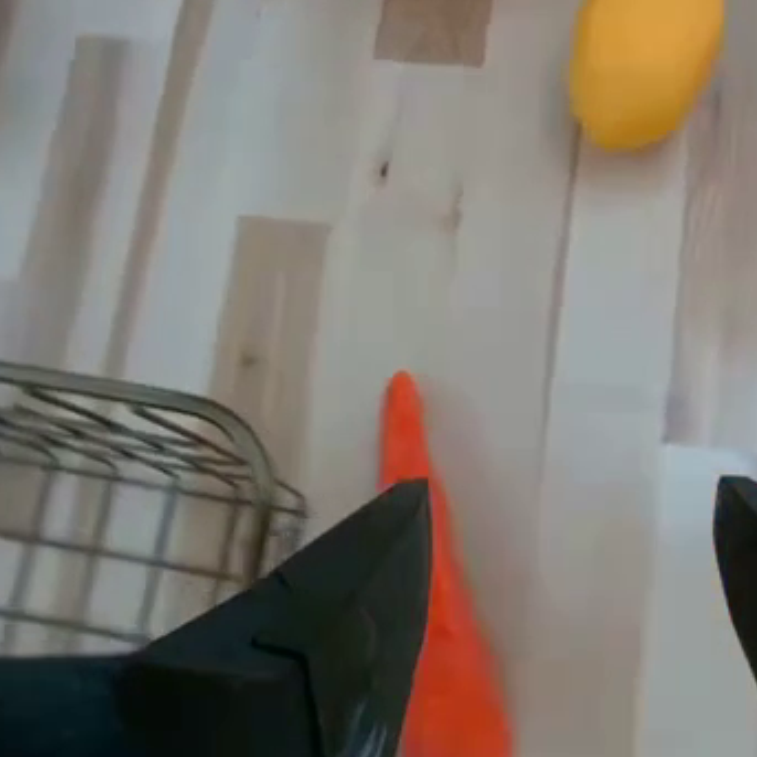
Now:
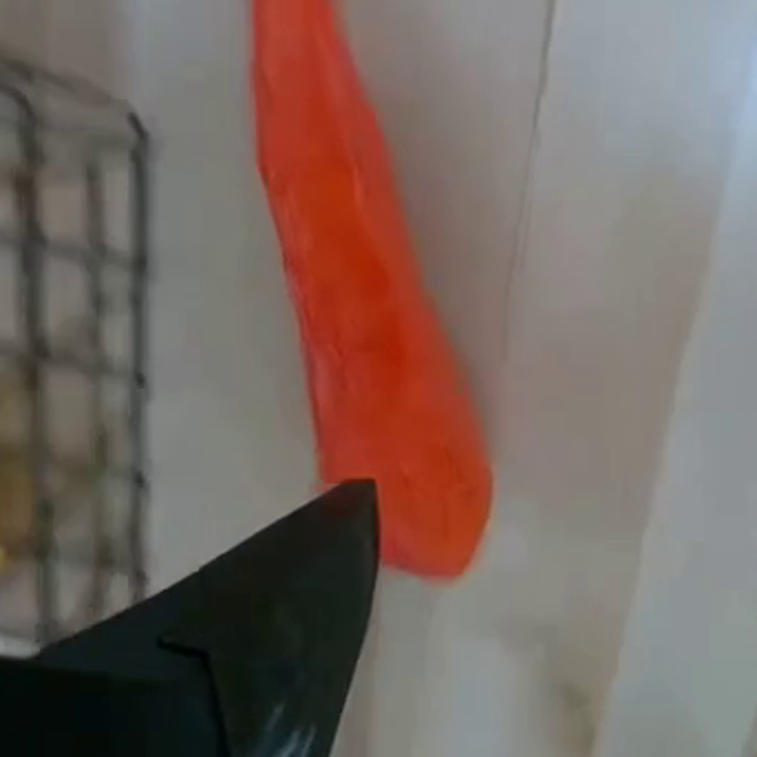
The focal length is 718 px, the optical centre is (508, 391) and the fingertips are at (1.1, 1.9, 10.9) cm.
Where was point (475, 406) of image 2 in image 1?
[502, 690]
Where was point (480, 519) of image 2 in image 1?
out of view
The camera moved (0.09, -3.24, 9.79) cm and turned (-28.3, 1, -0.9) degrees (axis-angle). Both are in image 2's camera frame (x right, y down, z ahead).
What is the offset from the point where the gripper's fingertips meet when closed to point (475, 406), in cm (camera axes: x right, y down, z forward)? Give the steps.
Same point in image 1: (502, 690)
Lens distortion: small
Corrected for the turn = (502, 690) rotated by (28.3, -1, 0.9) degrees = (488, 319)
Shift in y = 319 - 406 = -87 px
Pixels from centre = 319 - 391 = -72 px
Depth = (focal length · move down - pixels from centre · move ahead) / shift = (718 · (-3.24) - (-72) · 9.79) / (-87) = (-2326.32 - (-704.88)) / (-87) = -1621.44 / (-87) = 18.6 cm
Right of the camera = (x - centre x) · depth / focal length = (475 - 508) · 18.6 / 718 = -0.9 cm
Down from the camera = (y - centre y) · depth / focal length = (406 - 391) · 18.6 / 718 = 0.4 cm
From the fingertips = (right, down, depth) - fingertips = (-0.9, 0.4, 18.6) - (1.1, 1.9, 10.9) = (-2.0, -1.5, 7.7) cm
If I closed now, would that point be between the fingertips? no
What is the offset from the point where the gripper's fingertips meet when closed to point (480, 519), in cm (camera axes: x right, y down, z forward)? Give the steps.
Same point in image 1: out of view, so can't triangulate
Depth ≈ 15.5 cm
Right of the camera = (x - centre x) · depth / focal length = (480 - 508) · 15.5 / 718 = -0.6 cm
Down from the camera = (y - centre y) · depth / focal length = (519 - 391) · 15.5 / 718 = 2.8 cm
From the fingertips = (right, down, depth) - fingertips = (-0.6, 2.8, 15.5) - (1.1, 1.9, 10.9) = (-1.7, 0.9, 4.6) cm
If I closed now, would that point be between the fingertips? no
